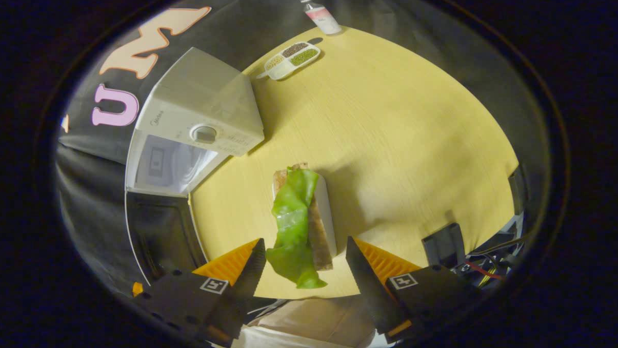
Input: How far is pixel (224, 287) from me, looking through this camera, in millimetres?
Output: ~57 millimetres
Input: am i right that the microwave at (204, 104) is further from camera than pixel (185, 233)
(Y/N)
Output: N
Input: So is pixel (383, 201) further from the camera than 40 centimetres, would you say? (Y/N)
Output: N
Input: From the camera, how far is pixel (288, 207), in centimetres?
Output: ~13.3 centimetres
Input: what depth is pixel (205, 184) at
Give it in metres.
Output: ~0.431 metres
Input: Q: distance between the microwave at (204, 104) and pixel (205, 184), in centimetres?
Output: ~32.9 centimetres
